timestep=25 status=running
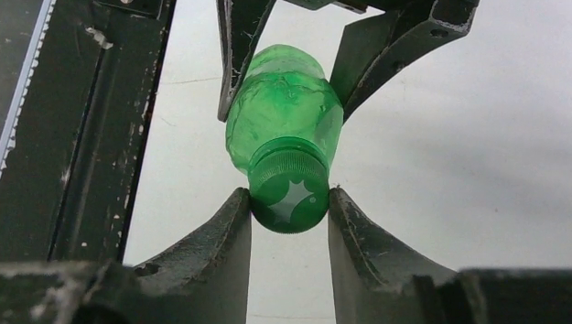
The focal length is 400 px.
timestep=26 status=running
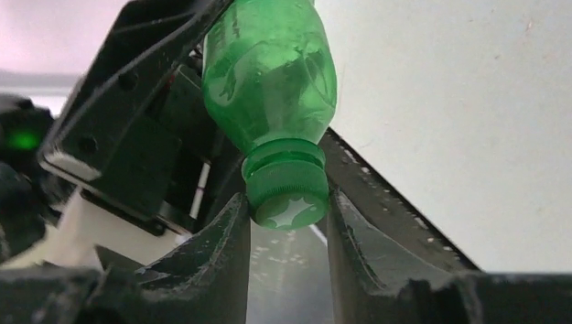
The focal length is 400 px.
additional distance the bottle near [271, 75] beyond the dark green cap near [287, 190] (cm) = 2
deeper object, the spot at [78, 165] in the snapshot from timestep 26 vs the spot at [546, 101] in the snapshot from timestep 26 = spot at [546, 101] in the snapshot from timestep 26
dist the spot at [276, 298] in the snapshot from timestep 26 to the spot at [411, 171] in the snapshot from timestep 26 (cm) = 34
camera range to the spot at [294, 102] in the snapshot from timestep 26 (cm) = 16
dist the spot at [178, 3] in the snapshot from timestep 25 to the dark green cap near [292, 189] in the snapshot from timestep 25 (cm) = 41
